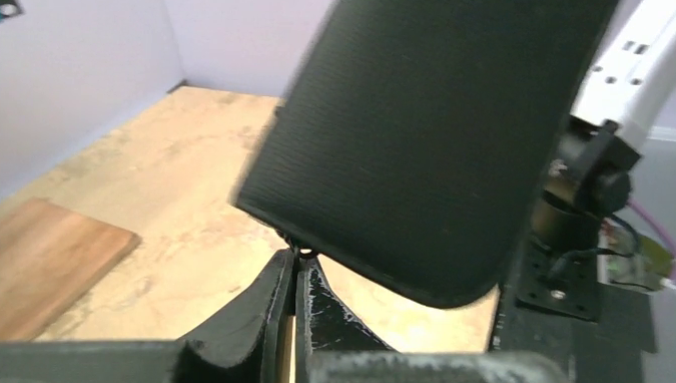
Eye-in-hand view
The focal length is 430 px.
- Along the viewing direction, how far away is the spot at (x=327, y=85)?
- around 116 mm
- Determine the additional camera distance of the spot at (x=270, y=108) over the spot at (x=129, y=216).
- around 221 mm
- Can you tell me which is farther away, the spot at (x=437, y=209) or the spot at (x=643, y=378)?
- the spot at (x=643, y=378)
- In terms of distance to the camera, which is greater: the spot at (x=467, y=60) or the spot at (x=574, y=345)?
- the spot at (x=574, y=345)
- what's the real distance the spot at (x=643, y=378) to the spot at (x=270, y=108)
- around 654 mm
